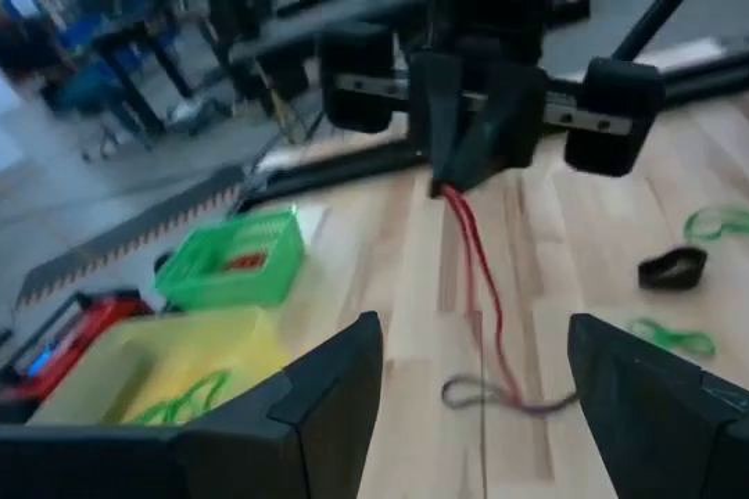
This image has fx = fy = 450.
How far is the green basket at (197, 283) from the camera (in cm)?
49.6
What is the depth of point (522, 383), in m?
0.34
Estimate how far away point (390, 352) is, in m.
0.40
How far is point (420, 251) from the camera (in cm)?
49.1
